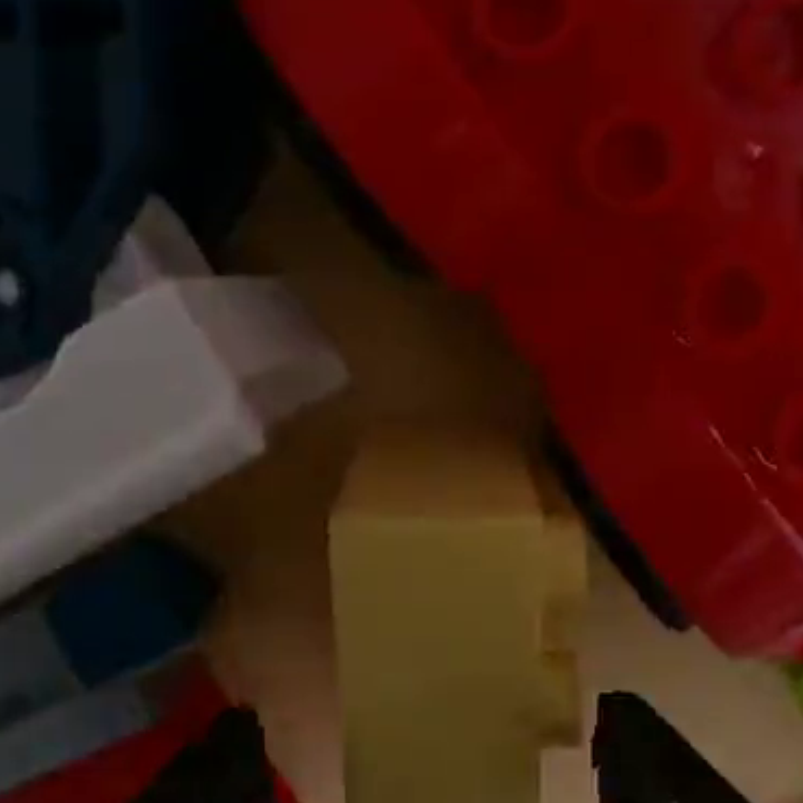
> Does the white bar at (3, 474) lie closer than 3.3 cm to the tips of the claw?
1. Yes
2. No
2
